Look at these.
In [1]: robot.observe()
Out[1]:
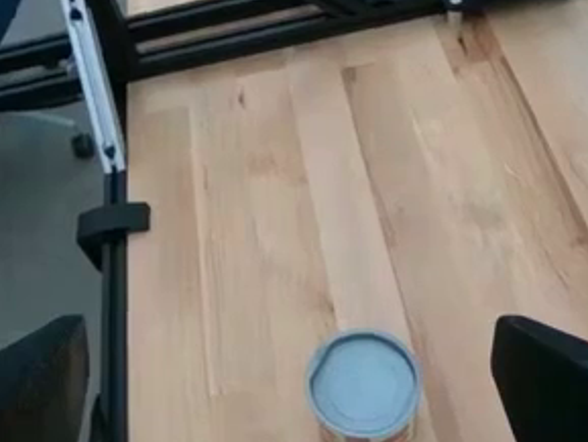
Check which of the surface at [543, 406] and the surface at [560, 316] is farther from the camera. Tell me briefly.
The surface at [560, 316], I'd say.
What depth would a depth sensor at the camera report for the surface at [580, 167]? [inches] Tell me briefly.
Depth: 19.9 inches.
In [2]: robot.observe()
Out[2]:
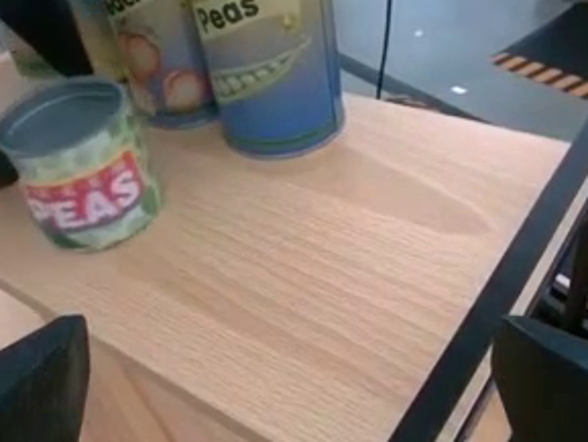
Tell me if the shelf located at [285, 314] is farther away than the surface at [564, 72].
no
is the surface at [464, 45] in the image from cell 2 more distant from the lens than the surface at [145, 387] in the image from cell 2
yes
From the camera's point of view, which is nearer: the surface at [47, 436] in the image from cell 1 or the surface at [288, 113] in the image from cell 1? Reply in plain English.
Looks like the surface at [47, 436] in the image from cell 1.
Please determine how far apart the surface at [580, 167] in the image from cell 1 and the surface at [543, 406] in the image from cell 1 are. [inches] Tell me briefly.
17.7 inches
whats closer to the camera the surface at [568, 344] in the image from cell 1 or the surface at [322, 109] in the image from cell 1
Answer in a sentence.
It's the surface at [568, 344] in the image from cell 1.
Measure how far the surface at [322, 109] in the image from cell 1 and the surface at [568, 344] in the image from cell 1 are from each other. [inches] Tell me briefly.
Close to 19.3 inches.
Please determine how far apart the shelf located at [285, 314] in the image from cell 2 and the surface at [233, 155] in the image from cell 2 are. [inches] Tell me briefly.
About 4.6 inches, straight-line.
